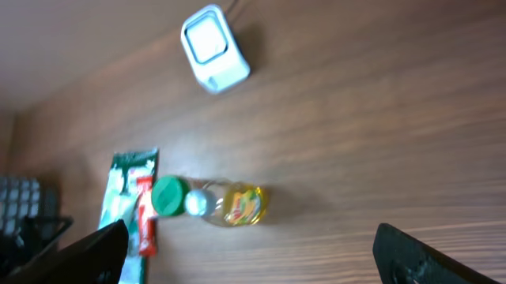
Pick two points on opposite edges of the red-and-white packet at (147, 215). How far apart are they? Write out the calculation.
Real size ≈ 15.2 cm
Edges: (146, 177), (149, 255)
Apparent size = √((149 − 146)² + (255 − 177)²) = 78 px
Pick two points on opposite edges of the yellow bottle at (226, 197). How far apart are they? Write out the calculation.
Real size ≈ 5.9 cm
Edges: (226, 180), (226, 226)
Apparent size = 226 − 180 = 46 px
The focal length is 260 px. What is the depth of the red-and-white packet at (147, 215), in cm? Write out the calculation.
Depth = focal length × real size / apparent size = 260 × 15.2 / 78 = 50.7 cm
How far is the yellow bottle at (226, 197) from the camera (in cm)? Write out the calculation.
Depth = focal length × real size / apparent size = 260 × 5.9 / 46 = 33.3 cm
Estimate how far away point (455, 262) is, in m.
0.06
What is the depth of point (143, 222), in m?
0.50
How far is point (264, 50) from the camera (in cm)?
49.6
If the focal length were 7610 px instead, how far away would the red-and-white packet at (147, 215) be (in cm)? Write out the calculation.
Depth = focal length × real size / apparent size = 7610 × 15.2 / 78 = 1483.0 cm
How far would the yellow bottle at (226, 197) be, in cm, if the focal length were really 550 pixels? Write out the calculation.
Depth = focal length × real size / apparent size = 550 × 5.9 / 46 = 70.5 cm
